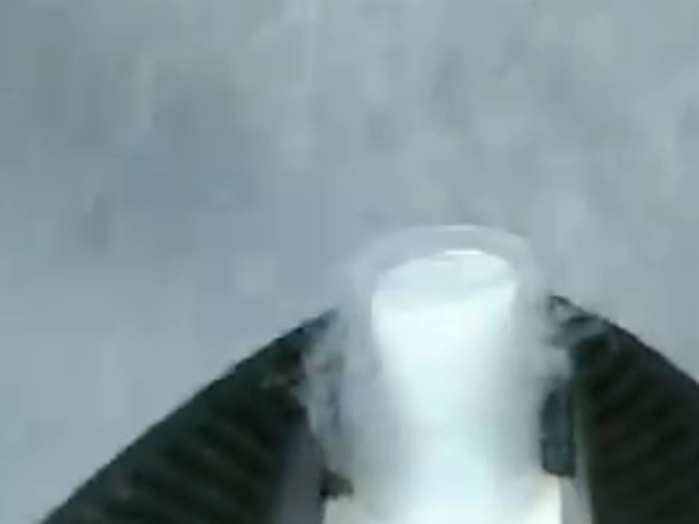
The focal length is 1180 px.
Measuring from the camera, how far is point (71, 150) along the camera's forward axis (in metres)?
0.156

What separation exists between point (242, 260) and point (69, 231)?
0.92 inches

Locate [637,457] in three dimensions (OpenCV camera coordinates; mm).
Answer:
(25, 17, 103)

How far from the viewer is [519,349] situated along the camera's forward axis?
12.0cm

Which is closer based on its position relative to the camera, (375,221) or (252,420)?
(252,420)

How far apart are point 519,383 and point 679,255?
0.135 feet

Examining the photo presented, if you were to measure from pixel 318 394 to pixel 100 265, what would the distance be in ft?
0.176

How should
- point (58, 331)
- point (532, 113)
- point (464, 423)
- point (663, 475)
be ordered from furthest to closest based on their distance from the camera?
point (58, 331) > point (532, 113) > point (464, 423) > point (663, 475)

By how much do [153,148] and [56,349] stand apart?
0.035 m

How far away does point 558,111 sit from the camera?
0.143 m

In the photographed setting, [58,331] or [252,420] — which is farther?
[58,331]

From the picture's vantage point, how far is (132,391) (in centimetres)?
17.3

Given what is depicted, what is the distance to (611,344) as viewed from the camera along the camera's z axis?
12.2 cm

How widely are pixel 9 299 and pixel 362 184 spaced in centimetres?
5.3

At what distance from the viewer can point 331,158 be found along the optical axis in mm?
151

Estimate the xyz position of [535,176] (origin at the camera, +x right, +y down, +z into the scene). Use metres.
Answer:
(0.023, -0.011, 0.148)

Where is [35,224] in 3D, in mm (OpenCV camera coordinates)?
(-42, -5, 162)

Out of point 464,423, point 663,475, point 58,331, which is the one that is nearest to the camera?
point 663,475

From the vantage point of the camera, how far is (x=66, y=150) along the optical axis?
0.156 metres

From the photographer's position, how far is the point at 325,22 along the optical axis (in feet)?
0.467

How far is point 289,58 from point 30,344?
5.8 cm

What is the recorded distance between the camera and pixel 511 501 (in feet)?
0.412

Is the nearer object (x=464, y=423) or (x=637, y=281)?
(x=464, y=423)
